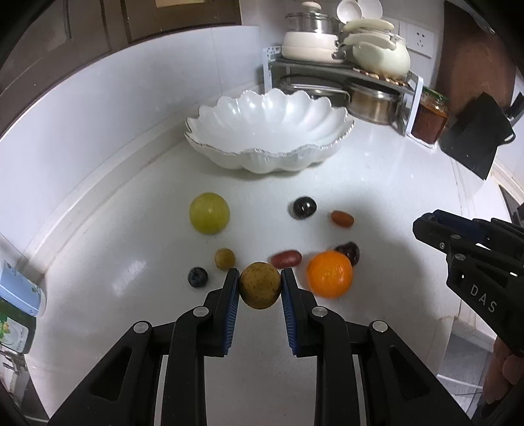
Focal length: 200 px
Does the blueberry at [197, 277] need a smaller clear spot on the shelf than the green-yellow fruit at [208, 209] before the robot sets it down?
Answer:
yes
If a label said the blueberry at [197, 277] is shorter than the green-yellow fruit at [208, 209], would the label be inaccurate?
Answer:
no
